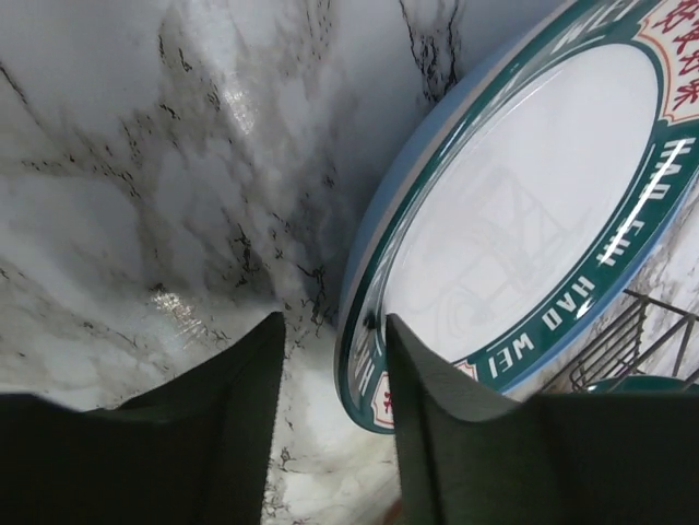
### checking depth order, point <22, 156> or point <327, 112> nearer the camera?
point <22, 156>

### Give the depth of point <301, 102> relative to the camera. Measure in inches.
4.6 inches.

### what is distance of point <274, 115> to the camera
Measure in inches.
4.6 inches from the camera.

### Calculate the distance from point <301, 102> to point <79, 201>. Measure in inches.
My estimate is 2.5 inches.

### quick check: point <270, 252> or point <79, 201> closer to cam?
Going with point <79, 201>.

